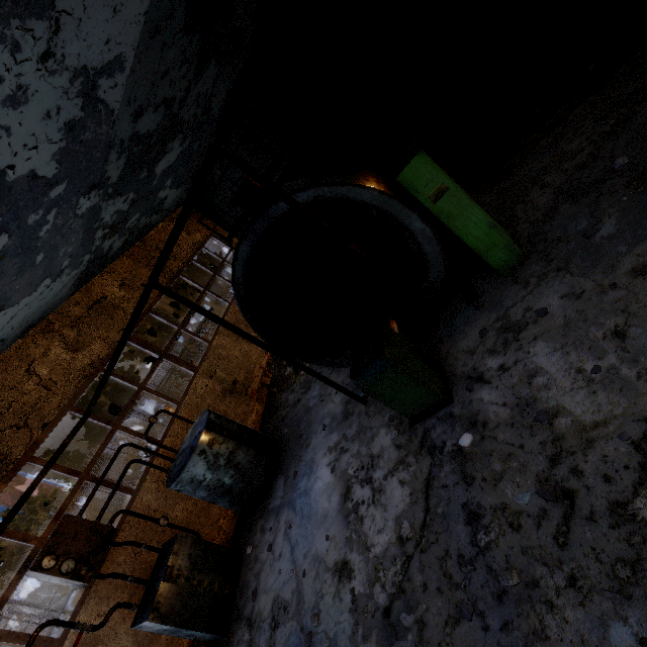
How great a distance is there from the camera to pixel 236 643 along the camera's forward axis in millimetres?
6016

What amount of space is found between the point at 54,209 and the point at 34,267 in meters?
1.48

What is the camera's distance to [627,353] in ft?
10.8

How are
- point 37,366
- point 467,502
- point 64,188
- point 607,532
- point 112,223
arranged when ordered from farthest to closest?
point 112,223 > point 37,366 > point 64,188 > point 467,502 > point 607,532

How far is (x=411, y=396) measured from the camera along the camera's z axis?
191 inches

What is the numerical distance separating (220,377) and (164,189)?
731 cm

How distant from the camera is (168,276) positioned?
1270 cm

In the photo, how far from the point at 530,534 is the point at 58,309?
11.7 m

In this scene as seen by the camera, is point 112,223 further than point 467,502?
Yes

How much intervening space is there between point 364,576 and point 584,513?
2977 mm

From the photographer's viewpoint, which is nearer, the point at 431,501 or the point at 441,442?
the point at 431,501

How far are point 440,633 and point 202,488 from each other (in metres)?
5.79

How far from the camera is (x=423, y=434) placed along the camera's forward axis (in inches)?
194

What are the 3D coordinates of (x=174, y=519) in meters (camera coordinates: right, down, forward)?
(-3.62, 4.75, 7.86)

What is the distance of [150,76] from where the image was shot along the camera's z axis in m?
6.71

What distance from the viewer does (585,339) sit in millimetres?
3693

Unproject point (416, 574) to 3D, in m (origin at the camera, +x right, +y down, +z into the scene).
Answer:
(1.11, 3.02, 3.89)

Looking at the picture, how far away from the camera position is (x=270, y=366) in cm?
1309

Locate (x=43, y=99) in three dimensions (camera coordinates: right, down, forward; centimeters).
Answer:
(-394, -315, 455)

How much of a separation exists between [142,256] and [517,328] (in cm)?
1287

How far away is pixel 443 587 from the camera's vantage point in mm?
3566

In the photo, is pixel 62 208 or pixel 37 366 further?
pixel 37 366

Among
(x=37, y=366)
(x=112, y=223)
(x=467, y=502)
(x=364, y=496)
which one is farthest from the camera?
(x=112, y=223)
